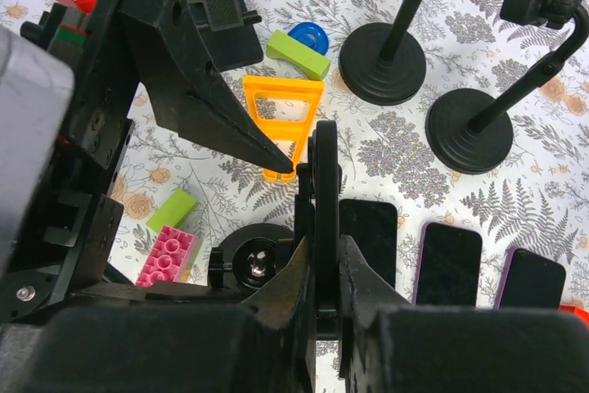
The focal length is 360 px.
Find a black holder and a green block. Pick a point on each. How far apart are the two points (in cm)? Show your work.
Black holder: at (383, 65), depth ≈ 43.5 cm
Green block: at (284, 47), depth ≈ 41.3 cm
Difference across the image ≈ 12.0 cm
Depth difference = 43.5 - 41.3 = 2.2 cm
Total distance = sqrt(difference across the image^2 + depth difference^2) = sqrt(12.0^2 + 2.2^2) = 12.2 cm
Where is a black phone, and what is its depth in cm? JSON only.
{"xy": [368, 217], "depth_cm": 39.8}
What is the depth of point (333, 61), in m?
0.45
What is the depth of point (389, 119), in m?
0.44
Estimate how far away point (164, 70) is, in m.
0.13
